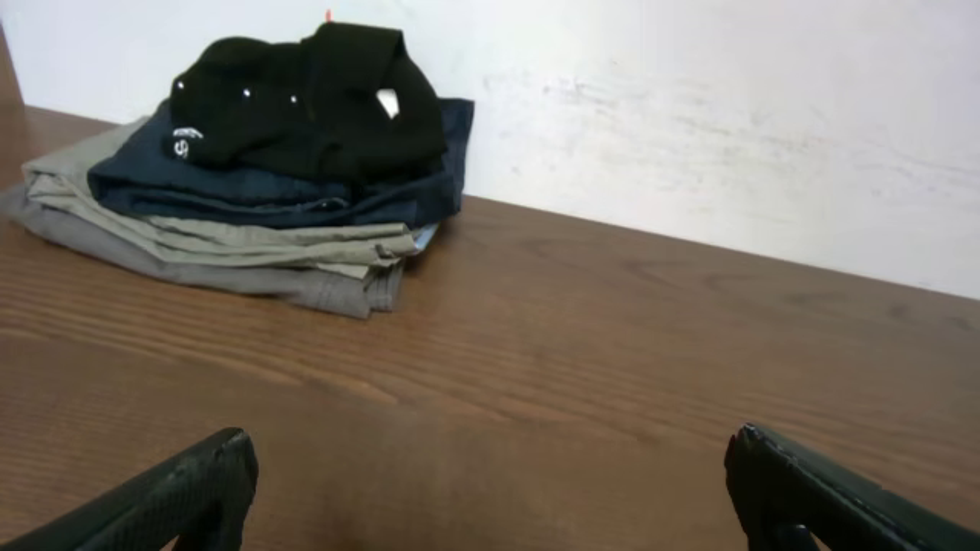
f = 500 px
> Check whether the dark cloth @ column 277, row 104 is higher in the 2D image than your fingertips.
Yes.
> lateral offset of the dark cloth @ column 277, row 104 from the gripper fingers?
17.5 cm left.
